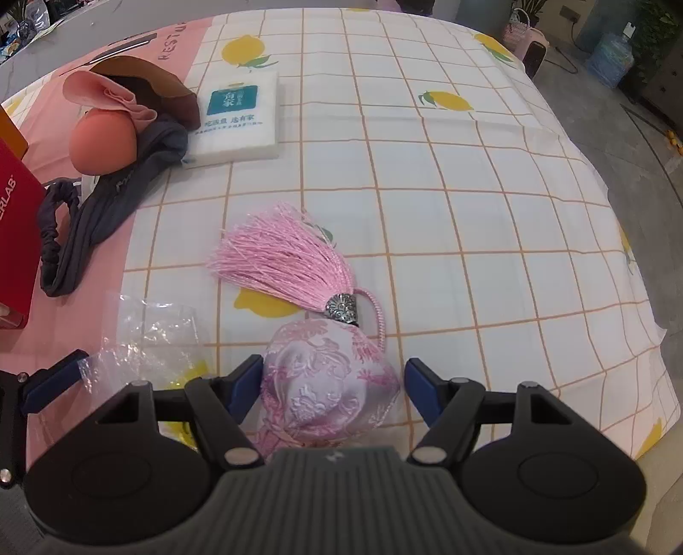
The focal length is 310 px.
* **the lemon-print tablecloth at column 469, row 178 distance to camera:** 20.9 cm.
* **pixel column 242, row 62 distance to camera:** 25.0 cm.
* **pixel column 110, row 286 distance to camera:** 16.9 cm.
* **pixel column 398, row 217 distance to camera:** 19.4 cm.
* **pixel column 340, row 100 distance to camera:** 23.2 cm.
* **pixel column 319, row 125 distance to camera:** 21.9 cm.
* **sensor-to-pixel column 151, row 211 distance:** 18.9 cm.
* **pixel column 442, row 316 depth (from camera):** 17.4 cm.
